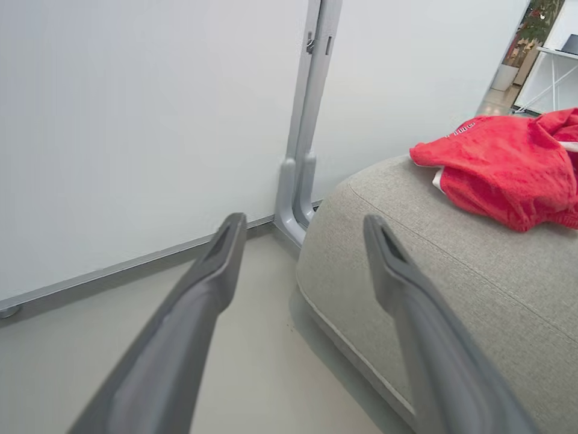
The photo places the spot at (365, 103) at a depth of 31 inches.
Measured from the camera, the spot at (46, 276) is 21 inches away.
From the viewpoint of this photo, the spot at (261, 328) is 24 inches away.
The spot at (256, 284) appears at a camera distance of 28 inches.
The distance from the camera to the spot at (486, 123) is 17 inches.
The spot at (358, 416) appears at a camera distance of 20 inches.
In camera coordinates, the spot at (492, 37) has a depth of 39 inches.
